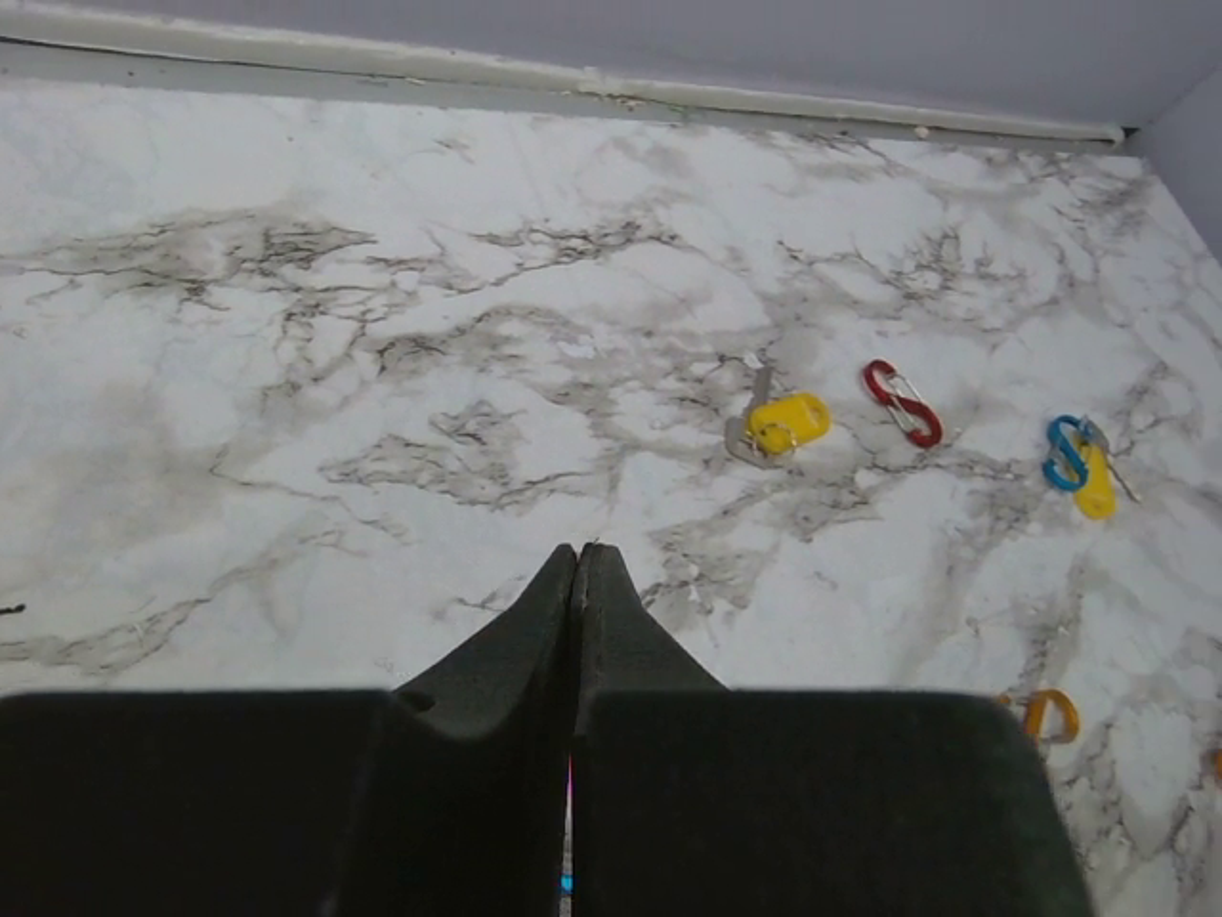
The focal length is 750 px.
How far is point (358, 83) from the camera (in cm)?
31.7
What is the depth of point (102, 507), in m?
0.212
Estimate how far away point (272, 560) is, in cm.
22.5
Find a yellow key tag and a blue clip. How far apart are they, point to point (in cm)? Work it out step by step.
Yellow key tag: at (783, 425), depth ≈ 32.2 cm
Blue clip: at (1062, 467), depth ≈ 40.0 cm
Gap in the image plane ≈ 16.9 cm
Depth gap = 40.0 - 32.2 = 7.8 cm
Straight-line distance = √(gap in the image plane² + depth gap²) = √(16.9² + 7.8²) = 18.6 cm
